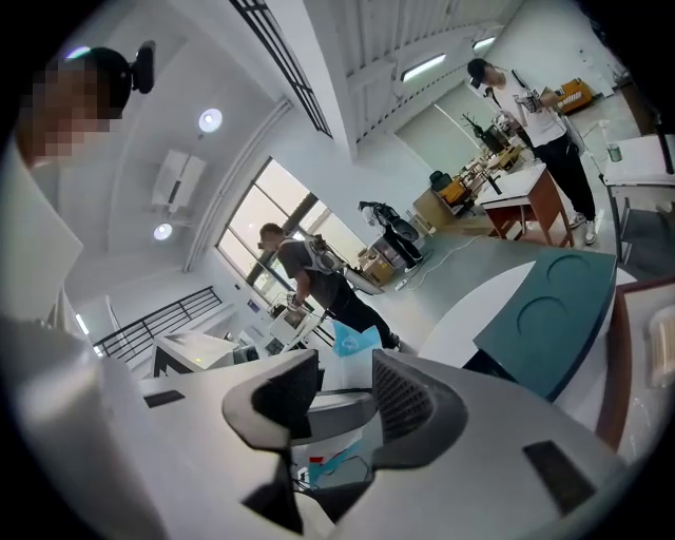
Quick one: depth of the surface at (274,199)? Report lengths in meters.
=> About 4.38 meters
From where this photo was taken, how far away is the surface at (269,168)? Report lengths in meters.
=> About 4.19 meters
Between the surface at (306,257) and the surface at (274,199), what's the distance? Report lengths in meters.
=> About 4.04 meters
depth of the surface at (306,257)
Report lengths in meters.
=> About 1.36 meters
